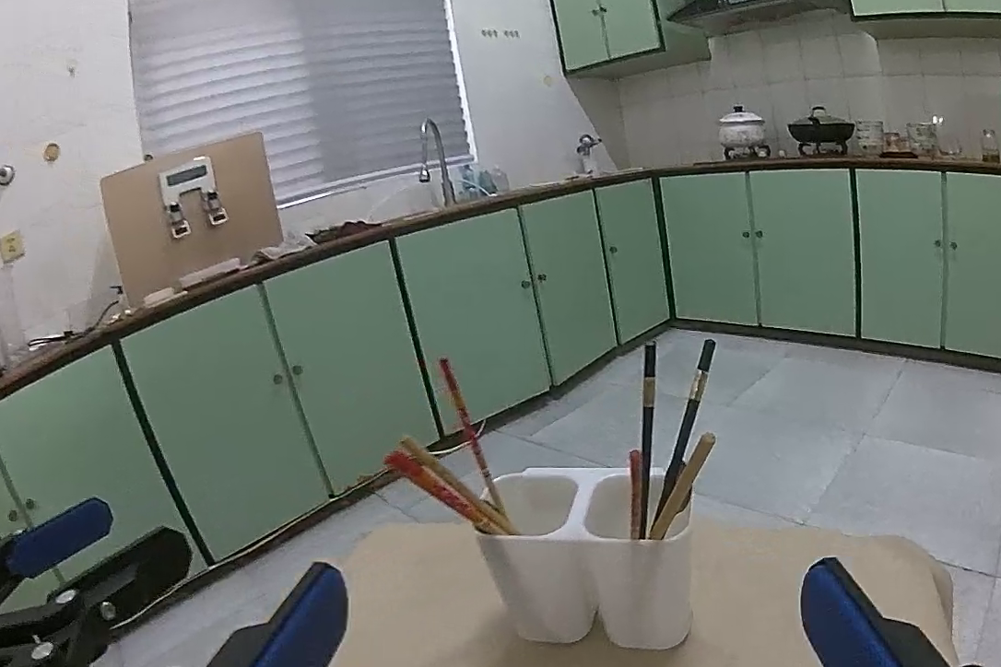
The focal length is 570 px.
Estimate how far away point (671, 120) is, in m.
2.795
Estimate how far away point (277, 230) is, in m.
1.509
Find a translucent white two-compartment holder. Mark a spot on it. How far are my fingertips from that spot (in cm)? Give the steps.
Where the fingertips would meet: at (578, 558), depth ~ 12.9 cm
Translucent white two-compartment holder: at (575, 563), depth ~ 36.5 cm
Forward = object depth - fingertip depth = 36.5 - 12.9 = 23.6 cm
Right of the fingertips ~ 0.0 cm
Down from the fingertips ~ 7.0 cm
Straight-line distance = sqrt(forward**2 + right**2 + down**2) = sqrt(23.6**2 + 0.0**2 + 7.0**2) = 24.6 cm
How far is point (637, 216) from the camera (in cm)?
240.6
